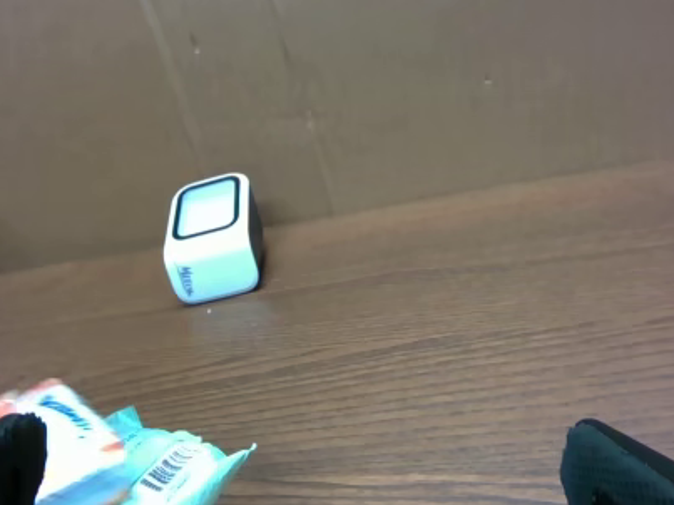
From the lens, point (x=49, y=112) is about 653mm away.
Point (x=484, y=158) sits 592mm from the camera.
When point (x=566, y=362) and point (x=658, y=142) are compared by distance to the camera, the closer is point (x=566, y=362).
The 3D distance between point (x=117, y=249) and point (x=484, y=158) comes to 497mm.
